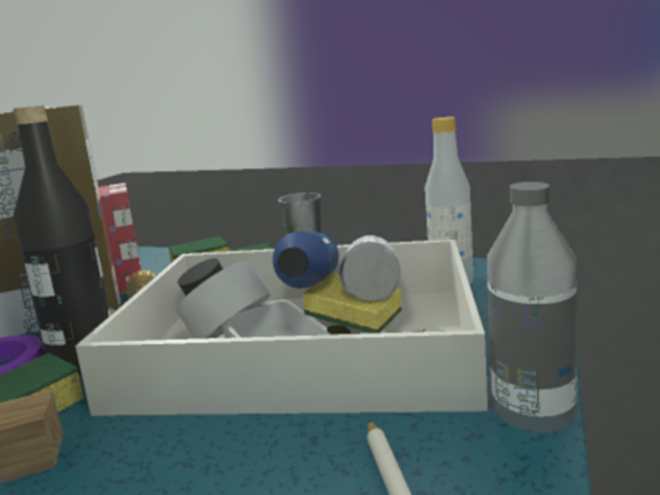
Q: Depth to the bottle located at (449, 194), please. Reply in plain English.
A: Its depth is about 709 millimetres.
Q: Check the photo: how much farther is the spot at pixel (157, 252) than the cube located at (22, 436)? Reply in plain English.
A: Looks like 585 millimetres.
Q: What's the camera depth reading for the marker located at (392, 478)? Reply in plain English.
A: The camera is 409 millimetres from the marker located at (392, 478).
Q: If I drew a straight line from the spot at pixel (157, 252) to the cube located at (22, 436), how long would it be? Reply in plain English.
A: Estimated: 608 millimetres.
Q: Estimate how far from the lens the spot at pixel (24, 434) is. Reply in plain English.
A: Around 466 millimetres.
